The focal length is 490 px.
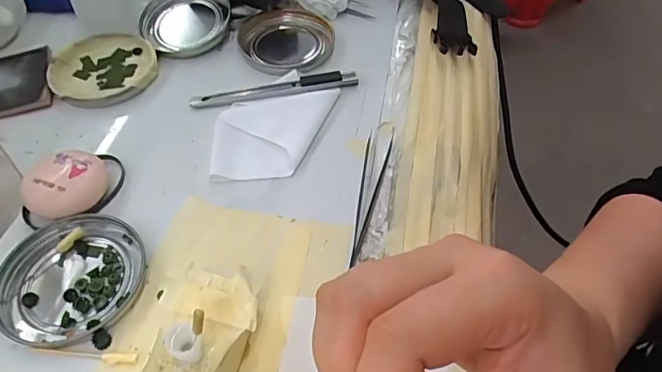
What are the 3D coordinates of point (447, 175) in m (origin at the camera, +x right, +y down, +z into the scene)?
(0.076, -0.007, 0.318)

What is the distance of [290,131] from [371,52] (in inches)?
4.50

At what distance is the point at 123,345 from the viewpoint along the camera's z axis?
0.837ft

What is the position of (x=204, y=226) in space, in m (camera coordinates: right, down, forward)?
(-0.078, 0.025, 0.301)

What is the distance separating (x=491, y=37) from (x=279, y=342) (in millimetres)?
311

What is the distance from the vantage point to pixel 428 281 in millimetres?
151

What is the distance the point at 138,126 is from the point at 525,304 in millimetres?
301

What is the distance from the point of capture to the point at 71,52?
397mm

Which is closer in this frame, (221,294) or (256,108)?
(221,294)

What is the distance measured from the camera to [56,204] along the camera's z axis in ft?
0.95

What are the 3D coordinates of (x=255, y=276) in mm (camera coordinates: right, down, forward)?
(-43, 51, 277)

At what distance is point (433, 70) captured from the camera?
0.38 metres

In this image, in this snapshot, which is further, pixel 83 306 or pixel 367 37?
pixel 367 37

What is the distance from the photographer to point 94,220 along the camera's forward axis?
0.30m

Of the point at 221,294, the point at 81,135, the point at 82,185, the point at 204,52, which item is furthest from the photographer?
the point at 204,52

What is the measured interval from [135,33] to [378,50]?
202 mm

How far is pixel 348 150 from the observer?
0.34 metres

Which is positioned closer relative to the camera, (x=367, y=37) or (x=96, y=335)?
(x=96, y=335)

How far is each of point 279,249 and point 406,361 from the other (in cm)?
16.8

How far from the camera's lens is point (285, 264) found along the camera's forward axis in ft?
0.93

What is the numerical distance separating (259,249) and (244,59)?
6.96 inches

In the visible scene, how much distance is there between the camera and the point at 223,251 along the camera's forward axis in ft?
0.94

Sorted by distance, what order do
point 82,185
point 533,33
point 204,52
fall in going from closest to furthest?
point 82,185, point 204,52, point 533,33
